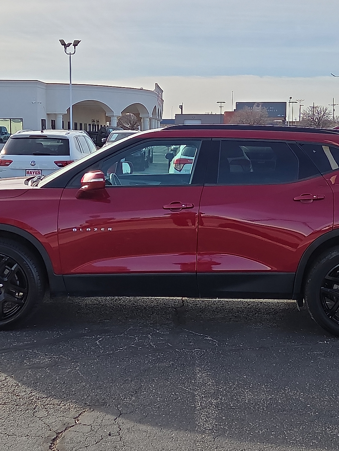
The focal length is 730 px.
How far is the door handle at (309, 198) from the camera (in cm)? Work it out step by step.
Opposite edges: (293, 198), (324, 197)
True size ~ 24.0 cm
Apparent size = sqrt((324 - 293)**2 + (198 - 197)**2) = 31 px
Distance from the camera = focal length * true size / apparent size = 730 * 24.0 / 31 = 565.2 cm
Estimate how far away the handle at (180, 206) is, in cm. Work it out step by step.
Opposite edges: (162, 207), (193, 205)
True size ~ 24.5 cm
Apparent size = sqrt((193 - 162)**2 + (207 - 205)**2) = 31 px
Distance from the camera = focal length * true size / apparent size = 730 * 24.5 / 31 = 576.9 cm
